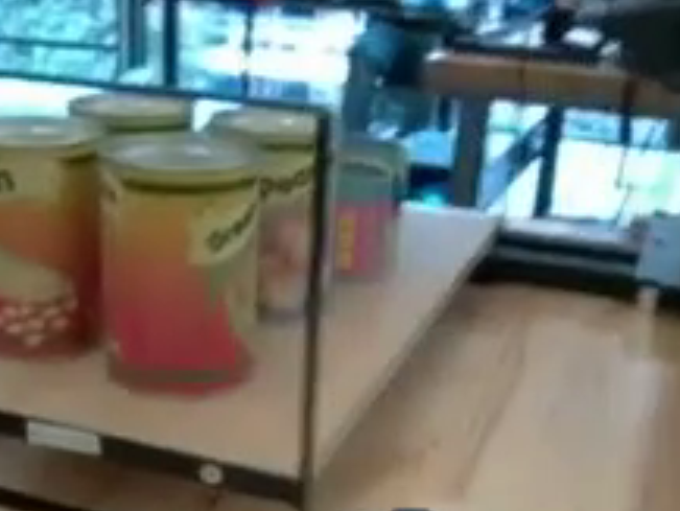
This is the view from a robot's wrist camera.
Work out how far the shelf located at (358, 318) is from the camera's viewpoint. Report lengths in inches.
21.3

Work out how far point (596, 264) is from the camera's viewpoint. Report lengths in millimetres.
742

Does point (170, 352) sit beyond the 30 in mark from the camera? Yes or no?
No.

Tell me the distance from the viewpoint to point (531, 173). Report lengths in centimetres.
297.9

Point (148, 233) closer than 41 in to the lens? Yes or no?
Yes.

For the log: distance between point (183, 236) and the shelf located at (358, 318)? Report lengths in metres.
0.151

